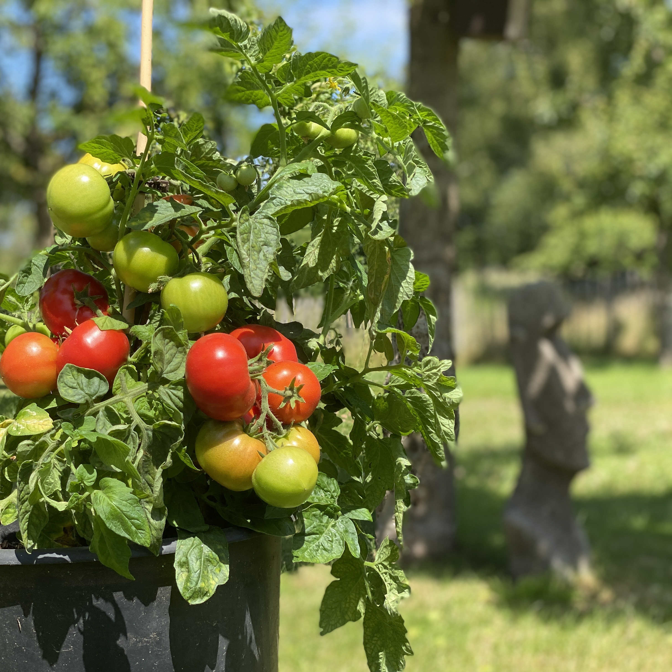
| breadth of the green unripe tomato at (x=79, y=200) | 0.064 m. |
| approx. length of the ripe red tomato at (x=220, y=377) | 0.075 m. |
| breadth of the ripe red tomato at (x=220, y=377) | 0.052 m. |
